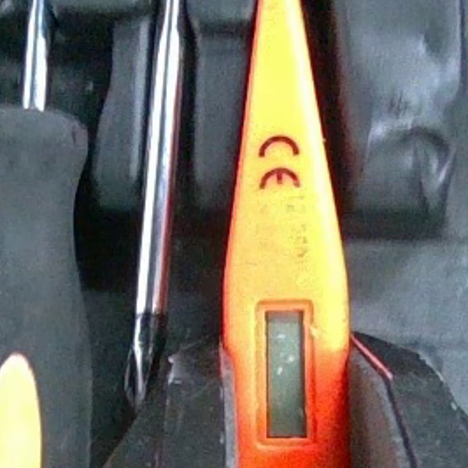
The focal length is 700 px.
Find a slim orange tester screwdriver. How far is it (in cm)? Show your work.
Pixel: (283, 197)
Edges: (223, 347), (347, 343)
Apparent size = sqrt((347 - 223)^2 + (347 - 343)^2) = 124 px
True size ≈ 1.6 cm
Depth = focal length * true size / apparent size = 700 * 1.6 / 124 = 9.0 cm
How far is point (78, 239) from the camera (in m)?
0.113
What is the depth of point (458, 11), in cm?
10.5
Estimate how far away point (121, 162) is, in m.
0.106
